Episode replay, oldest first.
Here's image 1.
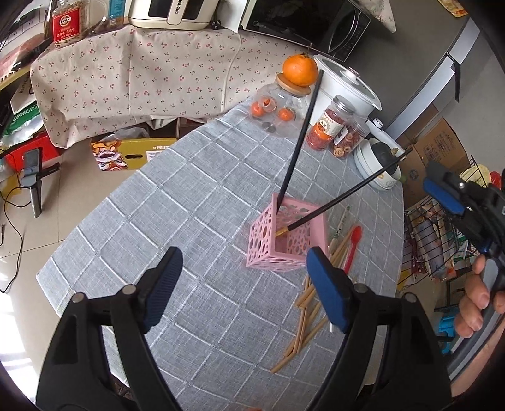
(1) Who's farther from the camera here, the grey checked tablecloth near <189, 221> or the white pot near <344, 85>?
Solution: the white pot
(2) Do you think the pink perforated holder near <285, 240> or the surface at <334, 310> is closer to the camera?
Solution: the surface at <334, 310>
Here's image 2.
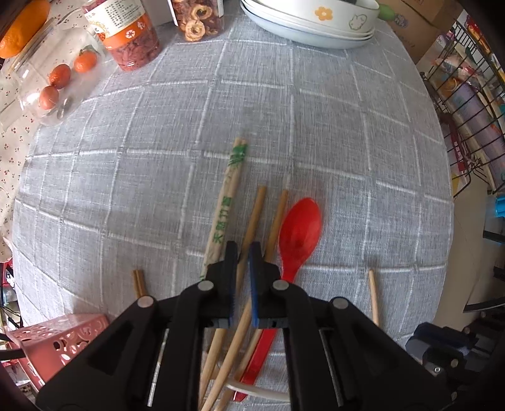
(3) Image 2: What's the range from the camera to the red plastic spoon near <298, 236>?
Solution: 12.5 cm
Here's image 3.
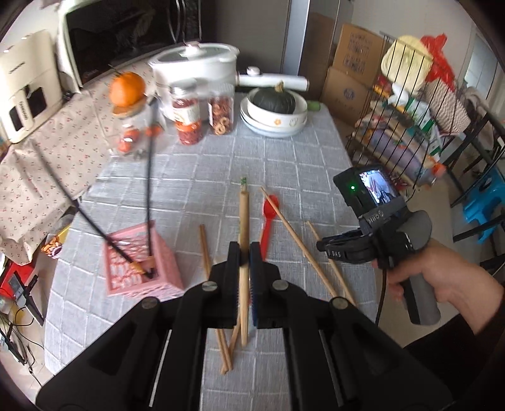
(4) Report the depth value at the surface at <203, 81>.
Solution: 37.2 cm
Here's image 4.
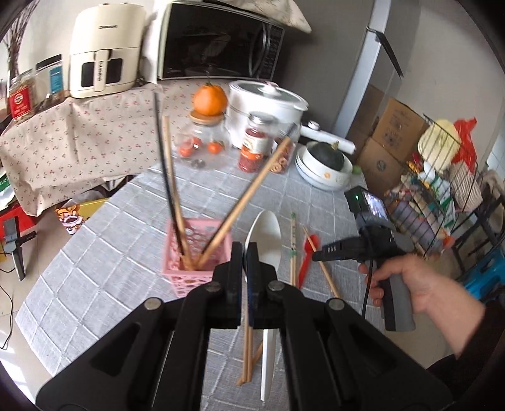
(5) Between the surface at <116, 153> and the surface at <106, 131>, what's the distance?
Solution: 8.3 cm
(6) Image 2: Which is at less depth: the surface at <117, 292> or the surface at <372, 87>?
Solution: the surface at <117, 292>
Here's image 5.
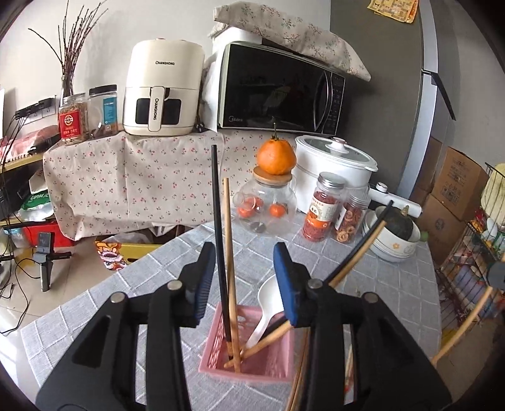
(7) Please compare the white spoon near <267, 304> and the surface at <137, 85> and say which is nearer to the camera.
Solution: the white spoon near <267, 304>
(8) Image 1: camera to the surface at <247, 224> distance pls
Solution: 30.9 cm
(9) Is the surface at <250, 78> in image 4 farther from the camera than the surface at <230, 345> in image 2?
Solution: yes
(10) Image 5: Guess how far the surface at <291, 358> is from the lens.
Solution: 12.2 cm
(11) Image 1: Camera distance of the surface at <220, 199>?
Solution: 31.5 cm
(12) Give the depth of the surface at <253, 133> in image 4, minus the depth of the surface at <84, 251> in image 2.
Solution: 29.6 cm
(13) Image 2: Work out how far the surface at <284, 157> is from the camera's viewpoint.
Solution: 13.8 cm
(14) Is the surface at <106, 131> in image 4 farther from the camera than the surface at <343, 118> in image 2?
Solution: yes
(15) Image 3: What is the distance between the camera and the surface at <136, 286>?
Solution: 16.6 cm
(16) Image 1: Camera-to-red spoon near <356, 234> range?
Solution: 36.8 cm
